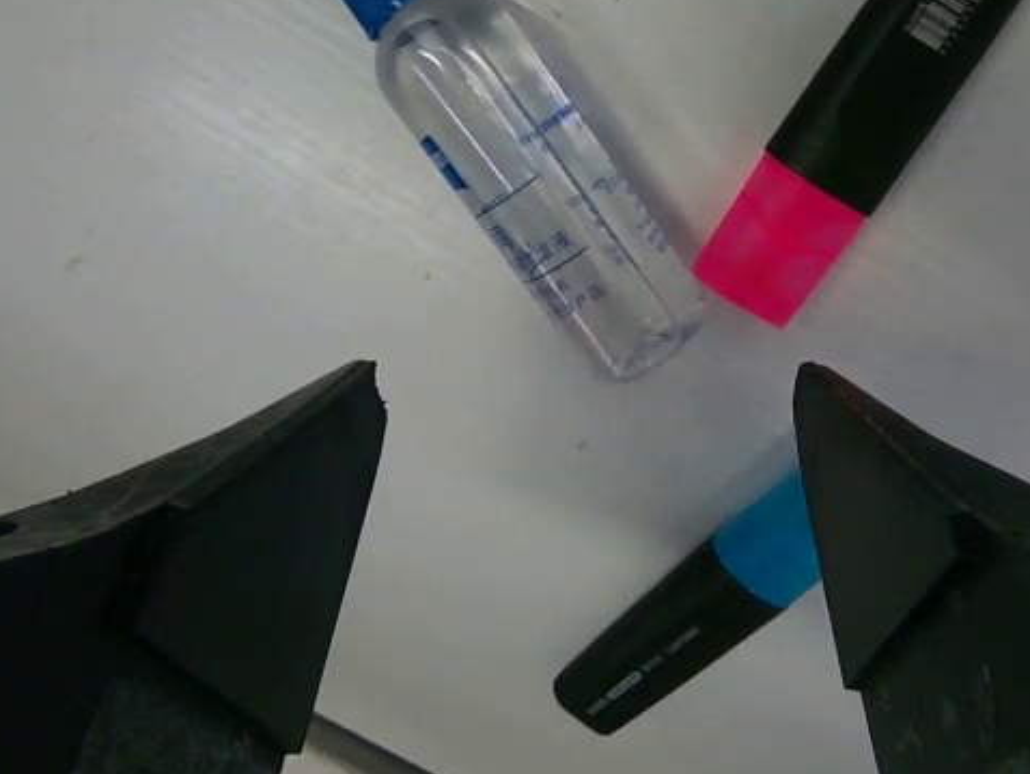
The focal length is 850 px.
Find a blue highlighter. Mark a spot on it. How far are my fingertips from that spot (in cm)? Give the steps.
Where the fingertips would meet: pixel (584, 383), depth ≈ 14.9 cm
Blue highlighter: pixel (759, 561), depth ≈ 21.1 cm
Forward = object depth − fingertip depth = 21.1 − 14.9 = 6.2 cm
Right of the fingertips ≈ 4.1 cm
Down from the fingertips ≈ 5.3 cm
Distance = √(forward² + right² + down²) = √(6.2² + 4.1² + 5.3²) = 9.1 cm
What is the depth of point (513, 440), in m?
0.23
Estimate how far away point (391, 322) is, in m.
0.22
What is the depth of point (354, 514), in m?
0.13
